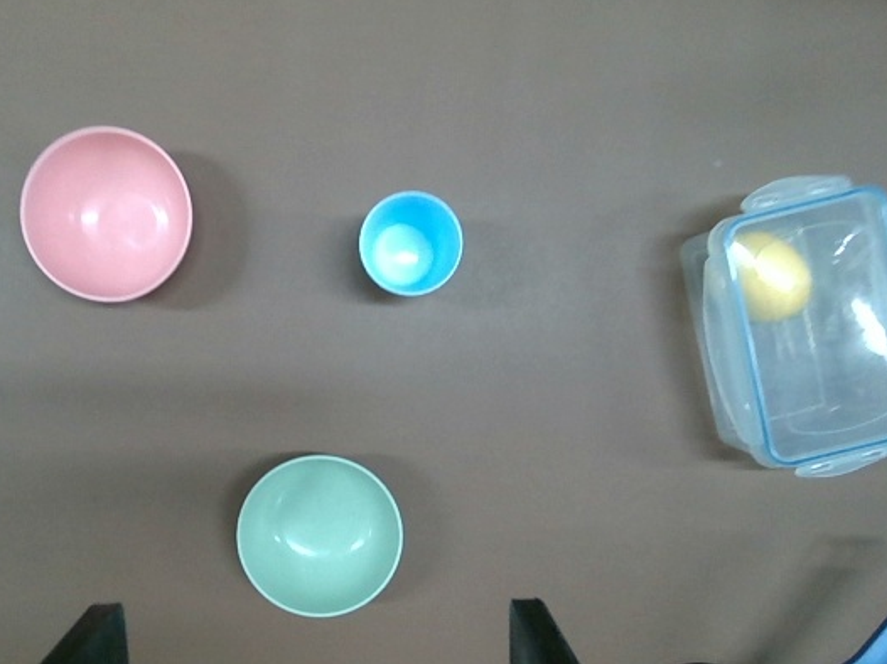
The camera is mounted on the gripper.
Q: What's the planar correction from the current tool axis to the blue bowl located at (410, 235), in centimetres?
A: 5.4 cm right, then 12.9 cm up
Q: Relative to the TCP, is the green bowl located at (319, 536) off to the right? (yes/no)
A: no
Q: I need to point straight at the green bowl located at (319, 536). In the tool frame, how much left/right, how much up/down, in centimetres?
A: 2.3 cm left, then 13.0 cm down
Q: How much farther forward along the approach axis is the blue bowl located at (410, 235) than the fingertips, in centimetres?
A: approximately 40.2 cm
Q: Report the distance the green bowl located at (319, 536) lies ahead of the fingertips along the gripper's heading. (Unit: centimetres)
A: approximately 39.1 cm
